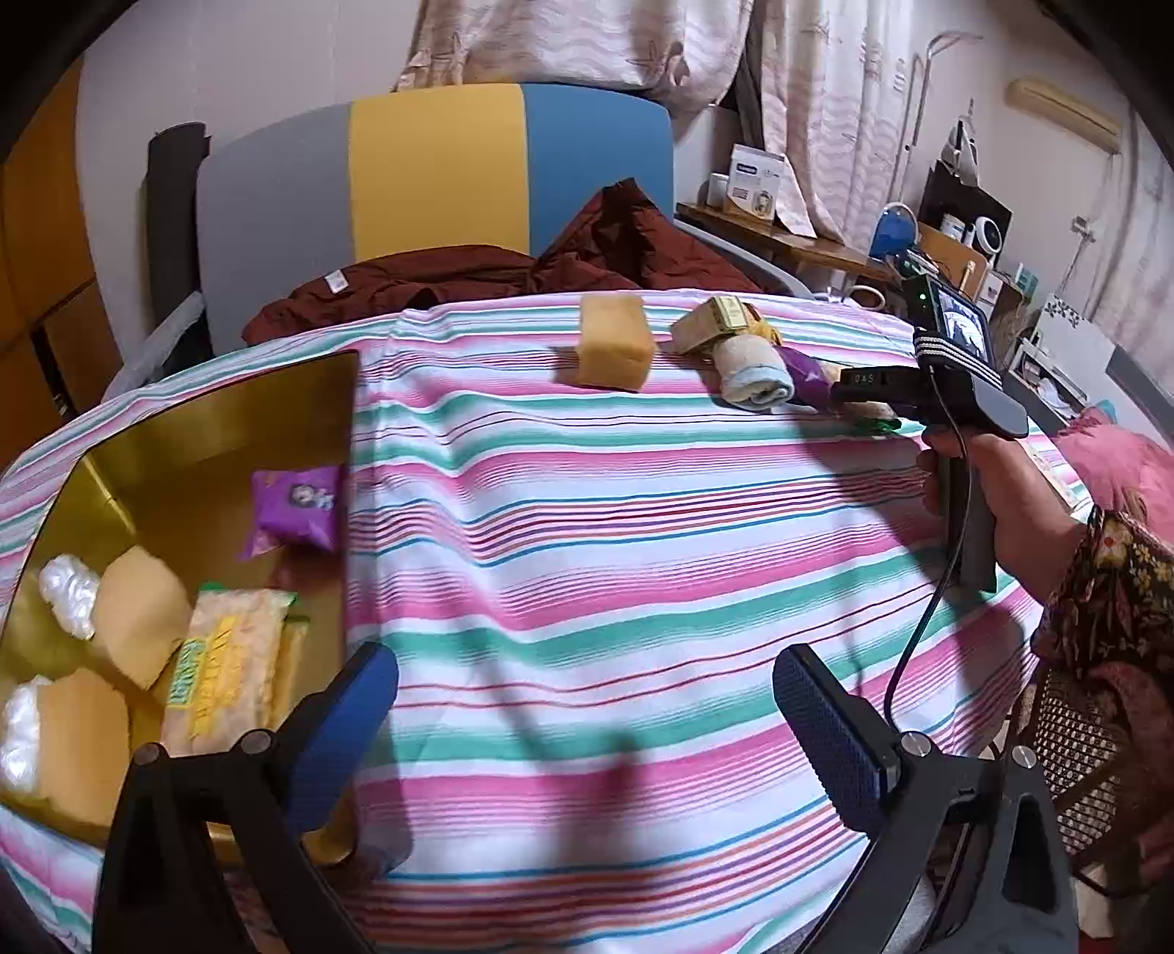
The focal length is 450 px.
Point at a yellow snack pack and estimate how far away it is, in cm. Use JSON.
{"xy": [221, 684], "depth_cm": 12.1}
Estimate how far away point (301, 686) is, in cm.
15.5
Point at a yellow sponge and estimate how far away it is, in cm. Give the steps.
Location: (617, 346)
Edge pixels: (579, 339), (654, 344)
Span in the image = sqrt((654 - 579)^2 + (344 - 339)^2) = 75 px
Actual span: about 5.3 cm
Depth = focal length * actual span / span in the image = 450 * 5.3 / 75 = 31.8 cm
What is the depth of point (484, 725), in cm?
15.4
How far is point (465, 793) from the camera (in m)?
0.135
